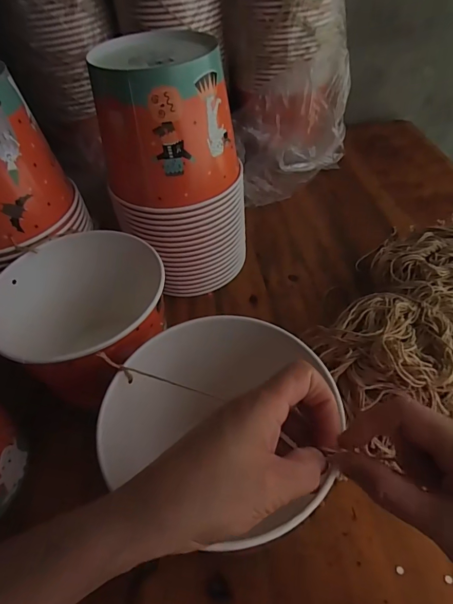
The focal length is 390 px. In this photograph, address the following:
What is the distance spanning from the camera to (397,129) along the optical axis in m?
0.789

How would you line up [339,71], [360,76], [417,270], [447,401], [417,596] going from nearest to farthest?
[417,596]
[447,401]
[417,270]
[339,71]
[360,76]

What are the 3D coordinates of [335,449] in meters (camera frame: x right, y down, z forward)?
(0.067, 0.090, 0.238)

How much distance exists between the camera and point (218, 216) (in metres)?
0.478

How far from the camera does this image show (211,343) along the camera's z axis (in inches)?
12.55

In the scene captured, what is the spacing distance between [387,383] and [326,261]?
0.236 meters

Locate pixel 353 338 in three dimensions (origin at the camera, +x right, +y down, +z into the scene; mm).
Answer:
(122, 35, 372)

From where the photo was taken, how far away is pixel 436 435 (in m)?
0.202

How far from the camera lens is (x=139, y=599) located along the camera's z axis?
307 mm

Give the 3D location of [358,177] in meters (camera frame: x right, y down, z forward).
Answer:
(0.228, -0.215, 0.670)

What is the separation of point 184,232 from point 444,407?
32.1 cm

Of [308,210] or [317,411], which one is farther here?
[308,210]

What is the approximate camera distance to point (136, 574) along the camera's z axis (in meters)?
0.318

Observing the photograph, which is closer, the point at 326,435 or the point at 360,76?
the point at 326,435

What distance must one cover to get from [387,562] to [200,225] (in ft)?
1.229

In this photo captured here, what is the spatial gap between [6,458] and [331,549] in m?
0.292

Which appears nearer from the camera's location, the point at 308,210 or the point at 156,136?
the point at 156,136

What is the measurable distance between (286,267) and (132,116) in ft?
0.909

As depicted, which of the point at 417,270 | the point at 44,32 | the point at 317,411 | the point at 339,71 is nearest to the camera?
the point at 317,411

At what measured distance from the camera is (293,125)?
0.620 meters

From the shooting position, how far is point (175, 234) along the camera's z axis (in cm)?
46.2

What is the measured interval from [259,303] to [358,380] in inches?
7.28

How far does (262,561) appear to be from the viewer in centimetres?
31.6
